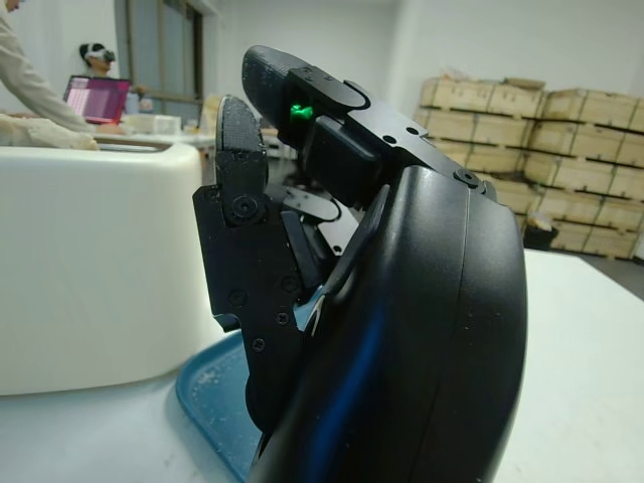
how far is the surface at x=552, y=141 from the surface at x=604, y=115 in real life
Give it in centimetres. Tell me briefly.
Answer:
Close to 40 cm.
In this picture, how far from the camera is the surface at x=607, y=141, in centimetres? Tell me briefly.
Answer:
About 256 cm.
Camera distance of the surface at x=92, y=127, in centimetres? Tell me briefly.
Answer:
115 cm or so.
What is the true 3D distance from the surface at x=601, y=126 to the surface at x=92, y=127, in centimetres? Tell me briefly.
Answer:
Roughly 365 cm.
For this image, determine the depth of the surface at x=552, y=141. Give it in centimetres. Tell me briefly.
Answer:
278 cm.
The surface at x=607, y=141 from the surface at x=587, y=142, distance, in centimetres? Tell me briefly.
Answer:
Estimated: 16 cm.
How far off is the surface at x=587, y=142 from whoever took this picture, in centimetres? Tell me briefly.
Answer:
Somewhere near 260 cm.
